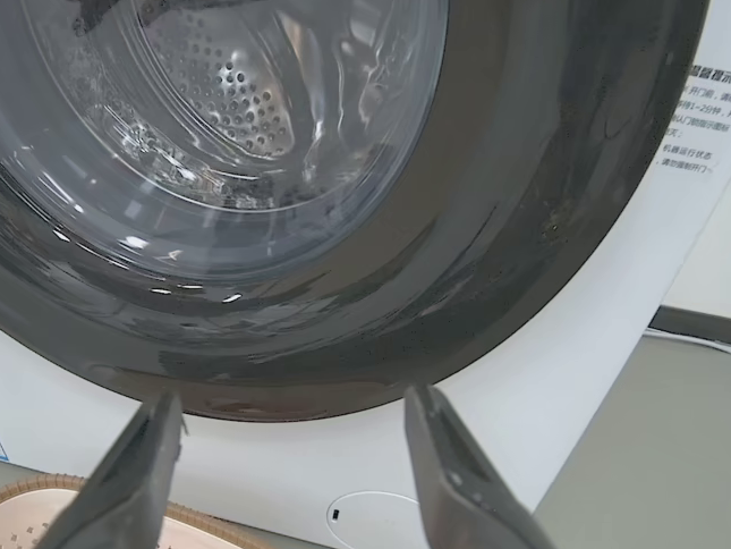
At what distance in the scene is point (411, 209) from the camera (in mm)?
300

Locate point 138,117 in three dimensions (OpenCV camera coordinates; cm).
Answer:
(-15.1, -10.5, 36.1)

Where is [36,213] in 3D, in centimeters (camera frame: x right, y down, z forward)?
(-22.3, -4.2, 35.5)

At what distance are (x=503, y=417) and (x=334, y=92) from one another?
0.838 feet

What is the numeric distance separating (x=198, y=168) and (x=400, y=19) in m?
0.162

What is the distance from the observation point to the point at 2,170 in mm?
346

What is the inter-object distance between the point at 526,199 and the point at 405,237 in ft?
0.208

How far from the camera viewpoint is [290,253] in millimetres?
342

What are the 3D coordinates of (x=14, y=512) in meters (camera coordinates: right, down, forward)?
(-0.286, 0.195, 0.408)

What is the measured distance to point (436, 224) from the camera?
0.300 meters

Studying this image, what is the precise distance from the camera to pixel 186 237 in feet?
1.202

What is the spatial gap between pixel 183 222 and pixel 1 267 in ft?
0.448

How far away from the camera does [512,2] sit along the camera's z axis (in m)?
0.238

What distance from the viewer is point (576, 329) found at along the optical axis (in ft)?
1.201

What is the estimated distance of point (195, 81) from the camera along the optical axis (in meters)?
0.349

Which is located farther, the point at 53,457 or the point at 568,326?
the point at 53,457

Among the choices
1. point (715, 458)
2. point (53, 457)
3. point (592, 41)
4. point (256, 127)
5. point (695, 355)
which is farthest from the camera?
point (695, 355)

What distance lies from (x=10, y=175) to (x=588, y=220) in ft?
1.147

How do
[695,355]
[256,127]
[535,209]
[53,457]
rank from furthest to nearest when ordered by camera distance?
[695,355]
[53,457]
[256,127]
[535,209]

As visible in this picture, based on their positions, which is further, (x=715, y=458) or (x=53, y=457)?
(x=715, y=458)

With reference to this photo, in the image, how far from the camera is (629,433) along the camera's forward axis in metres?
0.757

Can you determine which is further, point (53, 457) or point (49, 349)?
point (53, 457)

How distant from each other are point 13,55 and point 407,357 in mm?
316
